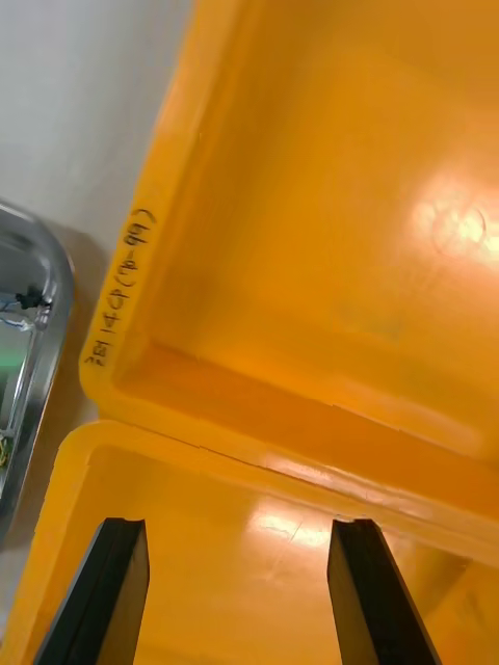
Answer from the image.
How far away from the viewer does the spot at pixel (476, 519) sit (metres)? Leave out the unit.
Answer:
0.234
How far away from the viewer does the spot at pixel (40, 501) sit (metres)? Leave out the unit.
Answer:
0.301
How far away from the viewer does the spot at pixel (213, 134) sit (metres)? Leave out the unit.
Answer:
0.224
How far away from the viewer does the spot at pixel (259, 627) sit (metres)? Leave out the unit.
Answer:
0.349
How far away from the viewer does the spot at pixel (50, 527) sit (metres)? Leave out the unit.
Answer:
0.229
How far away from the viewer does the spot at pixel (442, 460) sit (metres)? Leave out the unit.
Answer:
0.279
